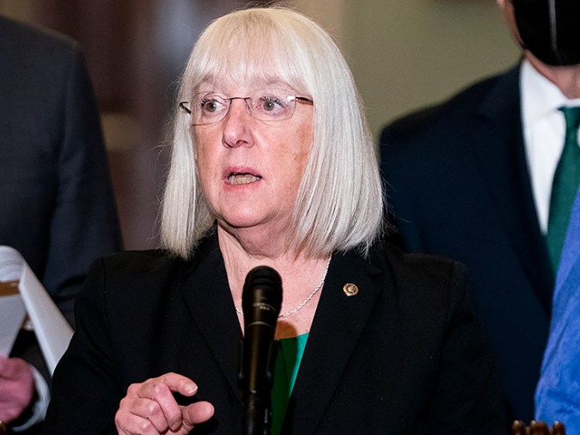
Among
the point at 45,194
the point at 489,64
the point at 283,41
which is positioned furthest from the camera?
the point at 489,64

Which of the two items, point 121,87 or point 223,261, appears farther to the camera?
point 121,87

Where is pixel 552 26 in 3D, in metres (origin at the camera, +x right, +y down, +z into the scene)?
(0.68, -0.49, 5.94)

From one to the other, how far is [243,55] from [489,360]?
770mm

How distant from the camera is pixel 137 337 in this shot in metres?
4.34

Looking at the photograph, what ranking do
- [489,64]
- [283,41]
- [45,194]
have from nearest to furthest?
[283,41] → [45,194] → [489,64]

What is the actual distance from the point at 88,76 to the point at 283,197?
5.90ft

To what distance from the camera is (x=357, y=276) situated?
4556 mm

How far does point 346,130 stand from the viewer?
4563mm

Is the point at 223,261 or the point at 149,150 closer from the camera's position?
the point at 223,261

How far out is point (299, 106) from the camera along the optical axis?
442cm

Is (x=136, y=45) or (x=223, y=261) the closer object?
(x=223, y=261)

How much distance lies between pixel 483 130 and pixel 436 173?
0.60ft

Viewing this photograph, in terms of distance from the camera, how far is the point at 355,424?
4.18 metres

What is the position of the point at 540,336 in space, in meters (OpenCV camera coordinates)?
(0.67, 0.32, 6.09)

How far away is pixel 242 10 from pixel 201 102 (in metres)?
0.24

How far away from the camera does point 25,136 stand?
19.1 feet

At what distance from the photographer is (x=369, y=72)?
806cm

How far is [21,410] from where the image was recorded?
5313mm

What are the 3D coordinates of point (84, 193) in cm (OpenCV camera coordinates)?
(-53, -6, 591)

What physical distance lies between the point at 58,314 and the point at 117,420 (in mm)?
1467

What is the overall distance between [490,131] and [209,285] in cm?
206

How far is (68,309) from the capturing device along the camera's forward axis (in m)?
5.79
